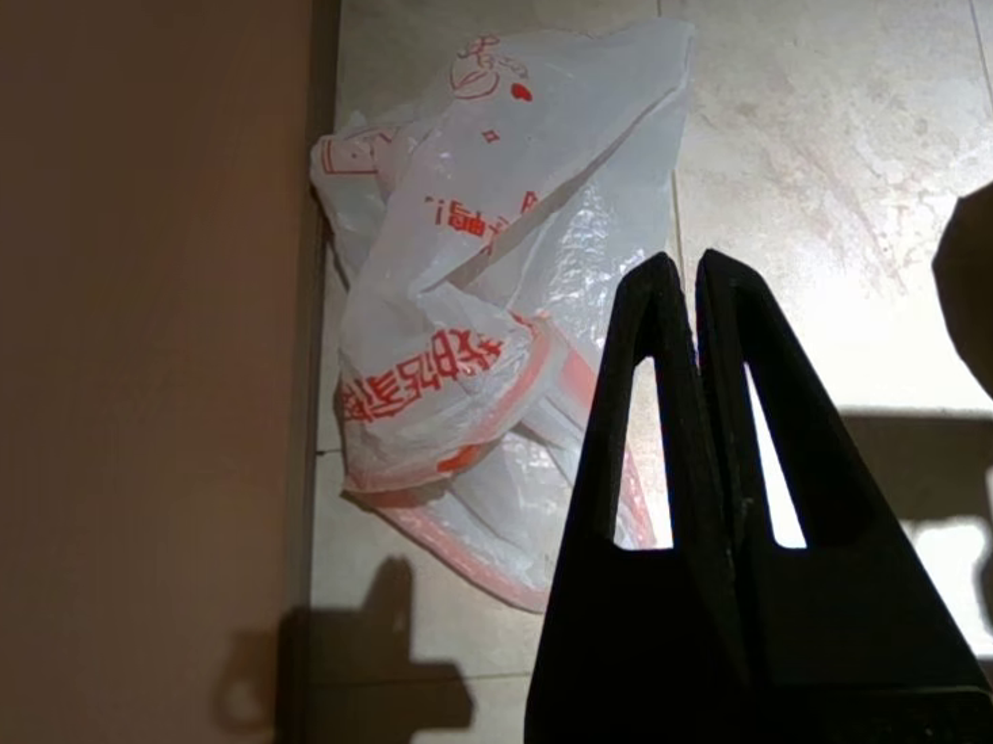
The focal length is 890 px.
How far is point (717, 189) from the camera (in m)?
0.87
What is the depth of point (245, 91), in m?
0.62
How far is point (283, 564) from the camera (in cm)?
65.4
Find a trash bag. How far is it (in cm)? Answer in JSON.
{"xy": [492, 193], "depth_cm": 55.6}
